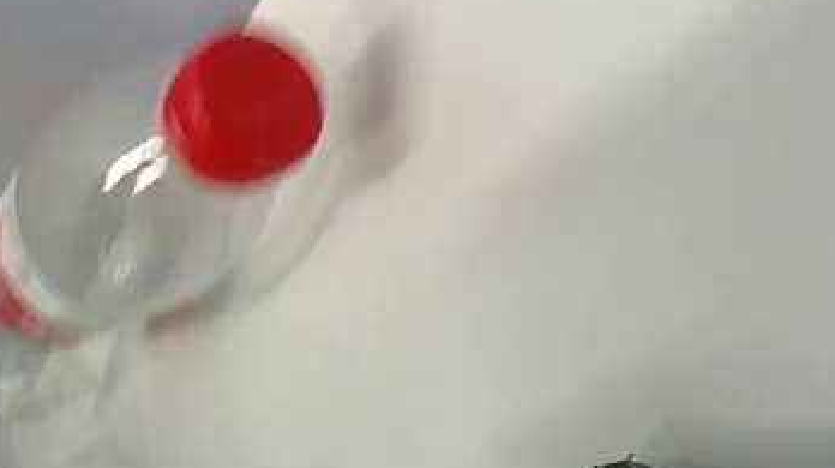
Planning a pinch grasp on the cap at pixel (243,104): how wide is it in inches? Answer in a sentence.
Side to side, the width of the cap at pixel (243,104) is about 1.3 inches.
In this image, which is closer: the cap at pixel (243,104) or the plastic bottle at pixel (121,224)? Answer in a sentence.
Weighing the cap at pixel (243,104) against the plastic bottle at pixel (121,224) for camera distance, the nearer is the cap.
